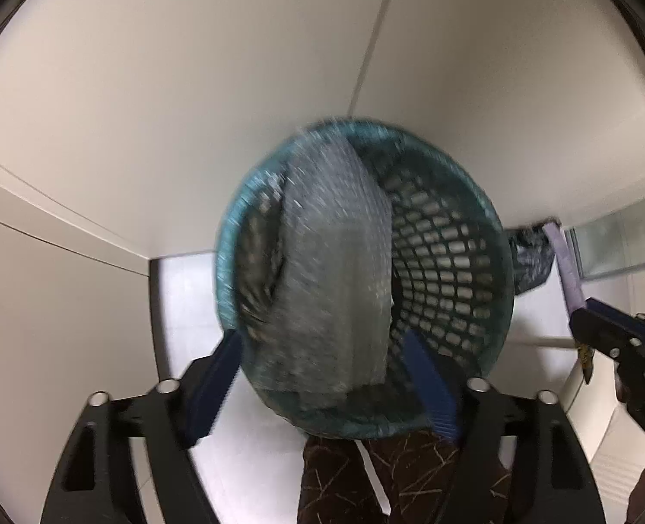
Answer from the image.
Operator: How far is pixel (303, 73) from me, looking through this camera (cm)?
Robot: 16.1 cm
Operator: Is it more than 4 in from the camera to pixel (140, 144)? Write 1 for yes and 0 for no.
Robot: 1
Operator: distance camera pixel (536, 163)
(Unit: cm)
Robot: 30.1 cm
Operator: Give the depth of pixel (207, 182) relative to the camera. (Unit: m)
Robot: 0.295 m
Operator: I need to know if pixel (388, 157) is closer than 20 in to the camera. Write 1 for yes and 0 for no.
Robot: 1
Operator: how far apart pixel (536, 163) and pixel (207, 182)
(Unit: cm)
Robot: 48.6 cm
